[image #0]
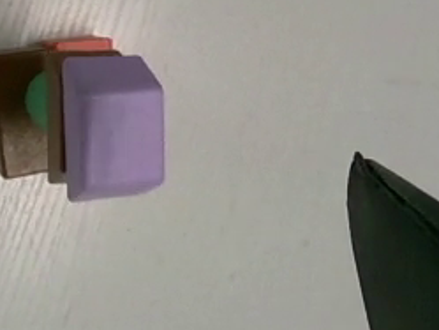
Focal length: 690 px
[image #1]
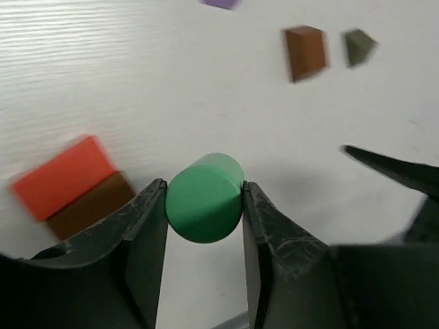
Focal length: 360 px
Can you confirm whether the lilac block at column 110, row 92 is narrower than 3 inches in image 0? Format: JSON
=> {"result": true}
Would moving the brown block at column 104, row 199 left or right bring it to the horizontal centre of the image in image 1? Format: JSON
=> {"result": "right"}
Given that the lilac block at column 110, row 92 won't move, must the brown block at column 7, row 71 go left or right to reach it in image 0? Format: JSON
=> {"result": "right"}
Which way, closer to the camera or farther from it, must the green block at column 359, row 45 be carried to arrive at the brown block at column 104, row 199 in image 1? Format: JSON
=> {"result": "closer"}
